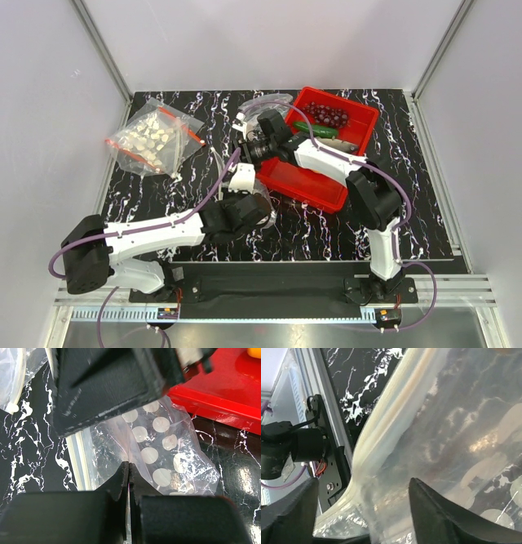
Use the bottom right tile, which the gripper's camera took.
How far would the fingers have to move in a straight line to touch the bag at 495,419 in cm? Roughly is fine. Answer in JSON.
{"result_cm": 15}

